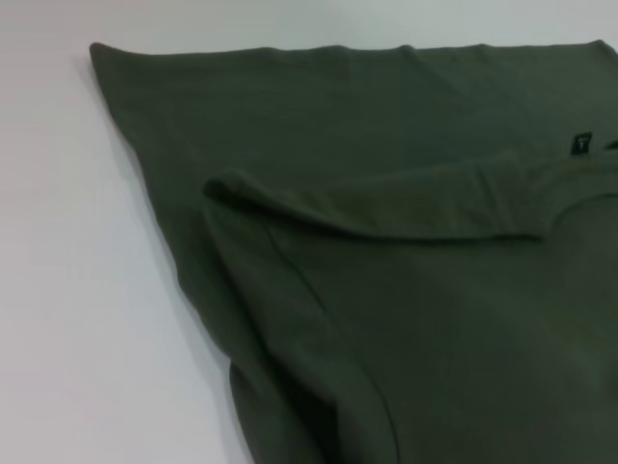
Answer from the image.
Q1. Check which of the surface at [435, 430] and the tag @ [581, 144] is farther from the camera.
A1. the tag @ [581, 144]

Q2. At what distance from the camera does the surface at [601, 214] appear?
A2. about 38.2cm

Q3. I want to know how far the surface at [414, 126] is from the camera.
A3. about 43.0cm

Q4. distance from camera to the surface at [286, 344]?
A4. about 25.7cm

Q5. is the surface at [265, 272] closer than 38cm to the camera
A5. yes

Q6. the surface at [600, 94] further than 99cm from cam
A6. no

